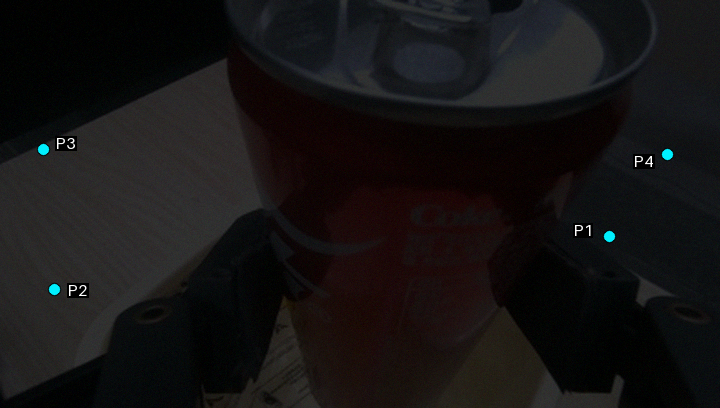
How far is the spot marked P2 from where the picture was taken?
Approx. 32.2 centimeters

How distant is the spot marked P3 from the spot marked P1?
Approx. 133.2 centimeters

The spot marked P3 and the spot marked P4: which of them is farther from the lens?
The spot marked P4

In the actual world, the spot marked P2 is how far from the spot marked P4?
Approx. 177.0 centimeters

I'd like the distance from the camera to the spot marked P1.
Approx. 118.4 centimeters

